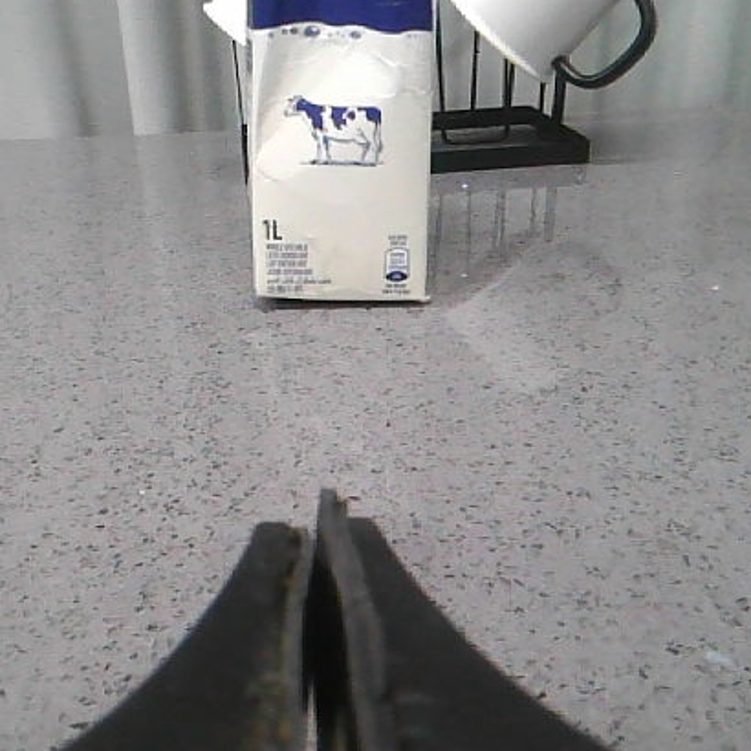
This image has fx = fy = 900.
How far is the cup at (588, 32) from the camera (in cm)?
51.1
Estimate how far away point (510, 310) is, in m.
0.380
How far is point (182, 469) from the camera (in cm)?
27.9
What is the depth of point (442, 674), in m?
0.079
